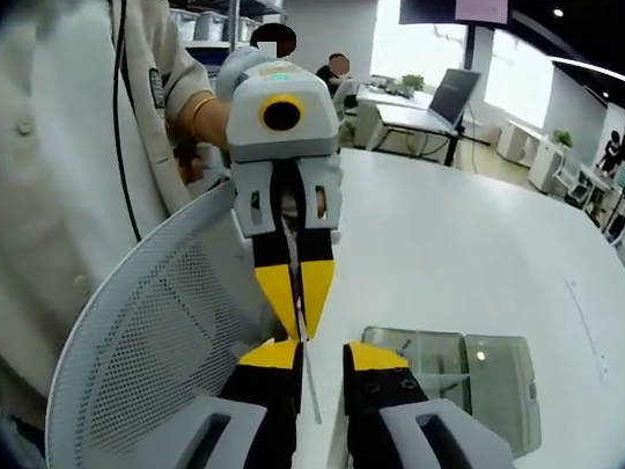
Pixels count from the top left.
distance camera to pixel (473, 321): 10.8 inches.
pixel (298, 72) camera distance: 5.1 inches.
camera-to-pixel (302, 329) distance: 5.3 inches.
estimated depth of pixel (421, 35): 113.9 inches.
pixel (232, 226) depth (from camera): 10.1 inches.
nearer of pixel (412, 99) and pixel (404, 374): Pixel (404, 374).
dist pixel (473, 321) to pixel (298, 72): 14.1 inches.
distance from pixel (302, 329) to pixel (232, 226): 6.3 inches.
